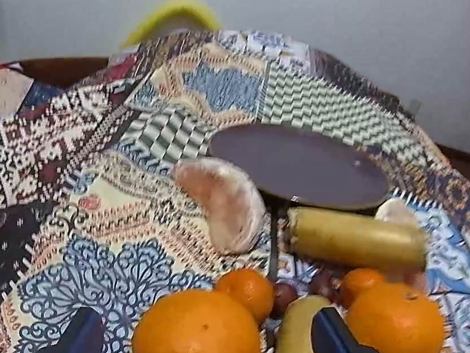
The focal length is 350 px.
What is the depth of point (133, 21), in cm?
125.3
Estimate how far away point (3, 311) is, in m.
0.17
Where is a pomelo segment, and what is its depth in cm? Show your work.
Location: (228, 203)
Opposite edges: (203, 212), (253, 182)
Apparent size = sqrt((253 - 203)^2 + (212 - 182)^2) = 58 px
Physical size ≈ 4.6 cm
Distance = focal length * physical size / apparent size = 350 * 4.6 / 58 = 27.8 cm
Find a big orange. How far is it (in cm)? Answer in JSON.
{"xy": [197, 348], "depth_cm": 14.5}
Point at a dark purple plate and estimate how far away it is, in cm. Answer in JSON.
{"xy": [298, 167], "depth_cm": 35.7}
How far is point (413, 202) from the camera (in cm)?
33.1
